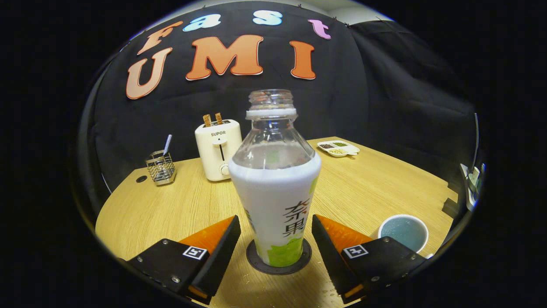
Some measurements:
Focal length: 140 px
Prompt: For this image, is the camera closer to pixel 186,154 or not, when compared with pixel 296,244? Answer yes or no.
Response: No

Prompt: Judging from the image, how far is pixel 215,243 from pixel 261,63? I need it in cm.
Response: 73 centimetres

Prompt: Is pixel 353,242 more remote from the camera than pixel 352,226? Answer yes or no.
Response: No

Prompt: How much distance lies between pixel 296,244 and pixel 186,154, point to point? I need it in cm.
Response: 61 centimetres

